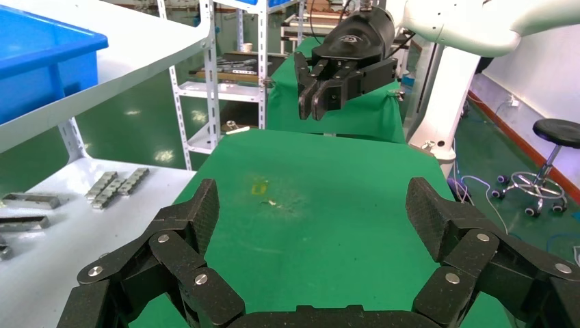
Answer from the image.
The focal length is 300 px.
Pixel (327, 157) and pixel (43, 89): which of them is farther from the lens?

pixel (327, 157)

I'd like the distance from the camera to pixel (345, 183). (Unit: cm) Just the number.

70

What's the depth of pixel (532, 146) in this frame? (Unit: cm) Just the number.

286

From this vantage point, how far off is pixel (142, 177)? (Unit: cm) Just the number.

90

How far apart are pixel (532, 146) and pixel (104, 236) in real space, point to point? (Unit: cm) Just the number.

355

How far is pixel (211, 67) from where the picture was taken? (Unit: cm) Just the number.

75

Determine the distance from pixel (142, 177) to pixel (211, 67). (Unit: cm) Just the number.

41

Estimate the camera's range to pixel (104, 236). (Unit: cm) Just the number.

71

